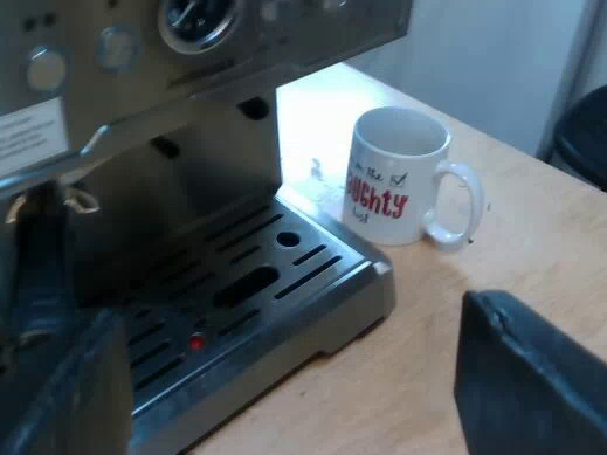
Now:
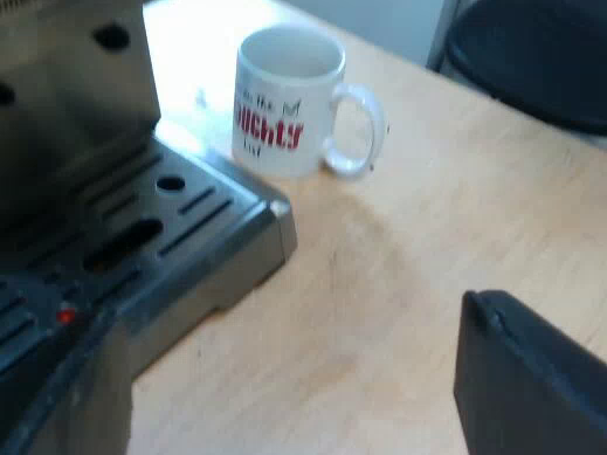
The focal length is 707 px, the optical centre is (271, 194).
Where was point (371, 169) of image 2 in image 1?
[469, 242]
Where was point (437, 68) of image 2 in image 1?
[547, 160]
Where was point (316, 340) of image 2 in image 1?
[411, 392]
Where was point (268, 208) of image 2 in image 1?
[371, 266]
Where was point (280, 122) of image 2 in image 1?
[386, 192]
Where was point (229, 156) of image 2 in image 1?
[340, 220]
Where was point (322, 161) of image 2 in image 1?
[423, 231]
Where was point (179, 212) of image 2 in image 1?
[294, 263]
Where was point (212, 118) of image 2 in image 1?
[326, 188]
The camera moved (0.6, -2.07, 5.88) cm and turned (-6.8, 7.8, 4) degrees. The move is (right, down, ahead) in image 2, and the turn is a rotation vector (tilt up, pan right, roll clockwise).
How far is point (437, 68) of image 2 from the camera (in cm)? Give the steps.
Match in image 1: (547, 160)
Lens distortion: small
With the camera's turn undone = (547, 160) rotated by (6.8, -7.8, -4) degrees = (438, 63)
Disparity in y = 63 - 68 = -5 px, too small to triangulate
Depth ≈ 144.4 cm
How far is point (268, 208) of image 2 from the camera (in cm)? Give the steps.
Match in image 1: (371, 266)
Lens distortion: small
With the camera's turn undone = (371, 266) rotated by (6.8, -7.8, -4) degrees = (276, 178)
Disparity in y = 178 - 208 = -30 px
Pixels from centre = 178 - 194 = -16 px
Depth = (focal length × move down - pixels from centre × move ahead) / disparity = (707 × (-2.07) - (-16) × 5.88) / (-30) = (-1463.49 - (-94.08)) / (-30) = -1369.41 / (-30) = 45.6 cm
